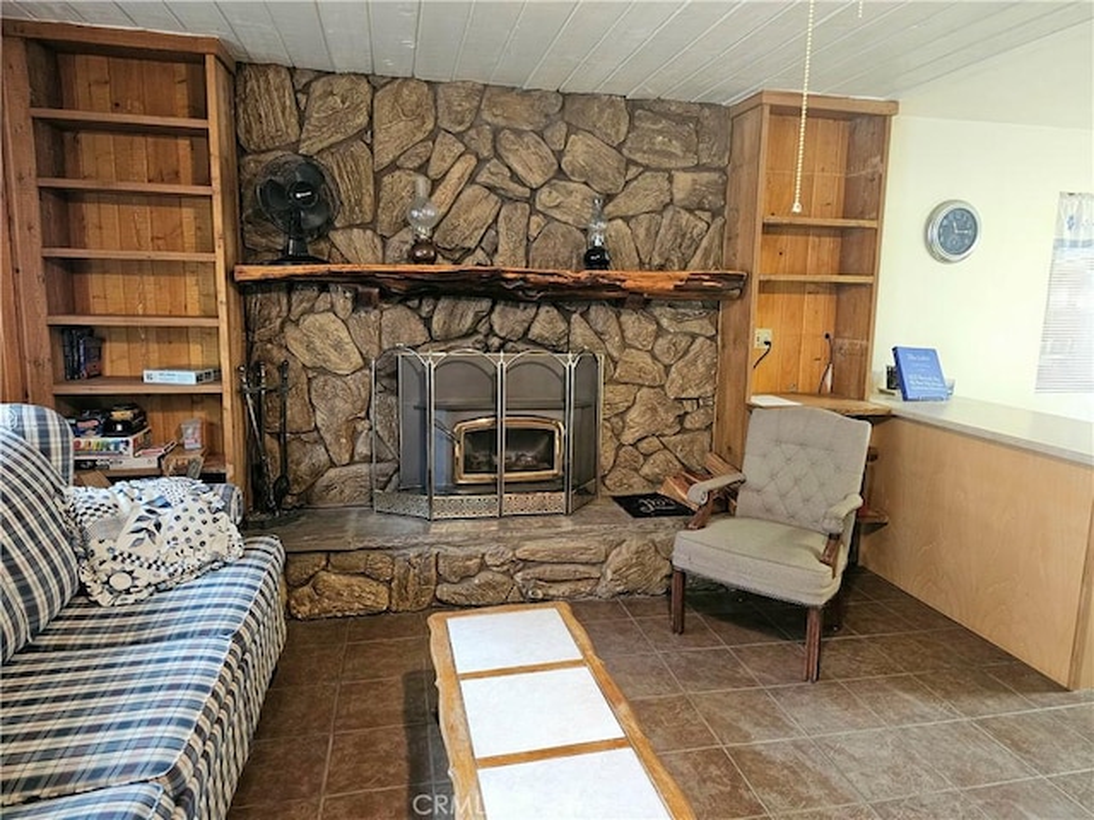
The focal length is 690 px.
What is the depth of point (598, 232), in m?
3.371
